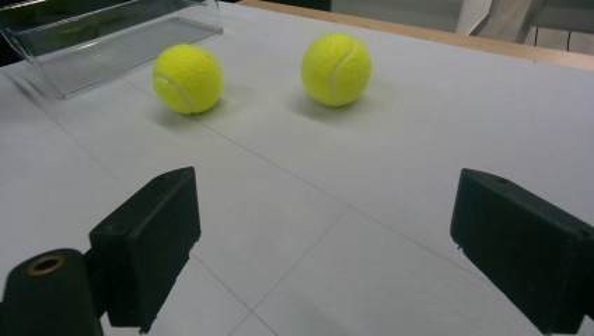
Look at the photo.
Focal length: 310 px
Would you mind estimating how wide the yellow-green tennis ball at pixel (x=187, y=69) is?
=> roughly 0.062m
